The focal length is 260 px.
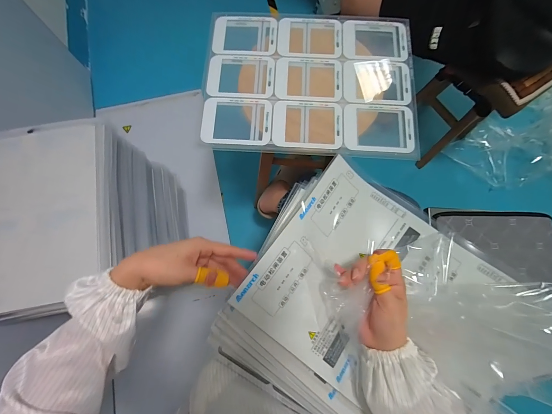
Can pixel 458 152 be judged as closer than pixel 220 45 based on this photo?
No

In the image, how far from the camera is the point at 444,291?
0.375 meters

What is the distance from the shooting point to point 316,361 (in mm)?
349

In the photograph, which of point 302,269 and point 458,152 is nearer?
point 302,269

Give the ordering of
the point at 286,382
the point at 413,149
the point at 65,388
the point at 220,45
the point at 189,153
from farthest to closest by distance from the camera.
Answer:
the point at 189,153, the point at 220,45, the point at 413,149, the point at 286,382, the point at 65,388

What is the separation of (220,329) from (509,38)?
31.72 inches

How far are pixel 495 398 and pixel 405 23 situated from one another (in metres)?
0.687

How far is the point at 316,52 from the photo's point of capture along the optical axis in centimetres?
53.3

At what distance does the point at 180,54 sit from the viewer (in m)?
1.821

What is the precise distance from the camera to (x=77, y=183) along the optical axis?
550 millimetres

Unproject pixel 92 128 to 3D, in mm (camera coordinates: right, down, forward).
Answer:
(-423, -182, 591)

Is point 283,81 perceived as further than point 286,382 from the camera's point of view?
Yes

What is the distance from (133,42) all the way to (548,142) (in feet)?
7.483

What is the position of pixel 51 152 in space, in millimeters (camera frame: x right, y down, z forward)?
(-492, -120, 558)

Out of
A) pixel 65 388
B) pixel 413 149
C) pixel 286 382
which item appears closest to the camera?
pixel 65 388

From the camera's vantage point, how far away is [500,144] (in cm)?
111.9

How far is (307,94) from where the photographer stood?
0.509 metres

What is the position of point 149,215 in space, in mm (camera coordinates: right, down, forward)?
(-369, 25, 745)

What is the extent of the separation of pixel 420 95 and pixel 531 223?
1.966ft

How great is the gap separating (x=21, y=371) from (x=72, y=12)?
173.6cm

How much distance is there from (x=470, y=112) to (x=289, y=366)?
36.49 inches

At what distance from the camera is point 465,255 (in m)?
0.385

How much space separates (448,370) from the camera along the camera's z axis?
373 mm
